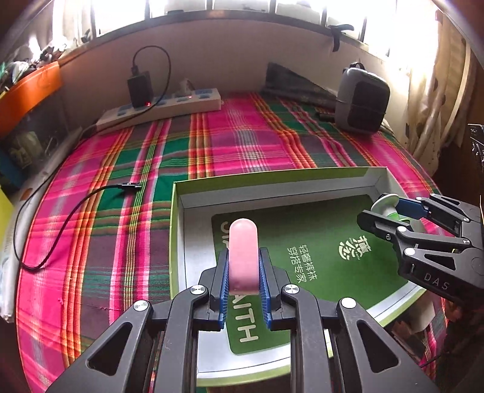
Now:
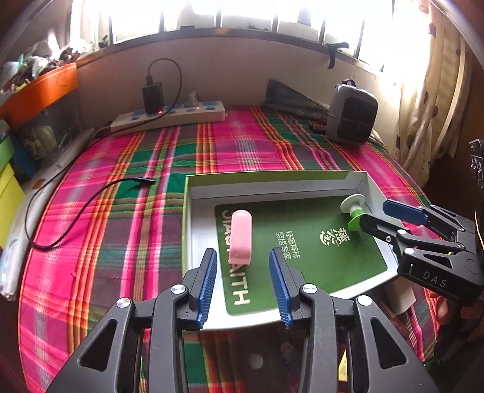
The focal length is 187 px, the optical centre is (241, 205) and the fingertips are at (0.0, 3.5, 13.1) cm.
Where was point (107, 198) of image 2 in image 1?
[89, 210]
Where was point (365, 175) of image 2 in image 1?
[384, 171]
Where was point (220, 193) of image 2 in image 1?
[217, 200]
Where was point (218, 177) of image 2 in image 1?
[213, 181]
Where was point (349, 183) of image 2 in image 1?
[366, 181]
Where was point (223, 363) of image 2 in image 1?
out of view
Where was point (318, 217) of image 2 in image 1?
[336, 225]
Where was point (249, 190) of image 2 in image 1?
[252, 194]
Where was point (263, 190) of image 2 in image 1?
[268, 193]
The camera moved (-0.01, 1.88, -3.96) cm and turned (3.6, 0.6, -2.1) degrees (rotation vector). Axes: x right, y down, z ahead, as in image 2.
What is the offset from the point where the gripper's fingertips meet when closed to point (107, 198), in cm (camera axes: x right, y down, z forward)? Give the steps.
Same point in image 1: (89, 210)
Lens distortion: too large to triangulate
Depth by eye ≈ 20.1 cm
Right of the camera ≈ -17.8 cm
Down from the camera ≈ -0.9 cm
From the fingertips = (right, down, depth) − fingertips = (-17.8, -0.9, 20.1) − (0.0, 3.5, 13.1) = (-17.8, -4.4, 7.0) cm
Between the fingers? no
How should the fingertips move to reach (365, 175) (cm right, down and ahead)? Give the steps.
Same point in image 1: (384, 171)
Lens distortion: too large to triangulate
Depth by eye ≈ 22.3 cm
Right of the camera ≈ 17.8 cm
Down from the camera ≈ -4.4 cm
From the fingertips = (right, down, depth) − fingertips = (17.8, -4.4, 22.3) − (0.0, 3.5, 13.1) = (17.8, -7.9, 9.2) cm
Between the fingers? no
